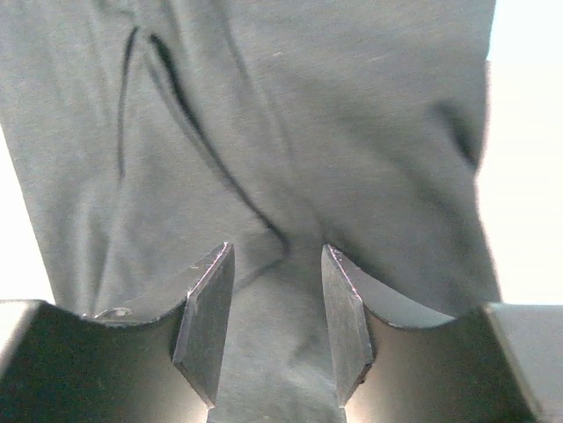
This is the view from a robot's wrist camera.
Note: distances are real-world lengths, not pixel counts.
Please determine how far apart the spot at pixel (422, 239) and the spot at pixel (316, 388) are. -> approx. 10.8 centimeters
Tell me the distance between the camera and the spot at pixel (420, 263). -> approx. 15.1 centimeters
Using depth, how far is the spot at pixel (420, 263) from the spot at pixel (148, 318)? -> approx. 12.1 centimeters
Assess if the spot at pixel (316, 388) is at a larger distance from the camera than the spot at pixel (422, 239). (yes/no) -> yes
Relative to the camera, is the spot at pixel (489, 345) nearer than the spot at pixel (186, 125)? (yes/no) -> yes
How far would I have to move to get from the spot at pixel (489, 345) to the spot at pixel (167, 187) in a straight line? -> approx. 16.4 centimeters
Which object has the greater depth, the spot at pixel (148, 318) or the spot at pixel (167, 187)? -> the spot at pixel (167, 187)
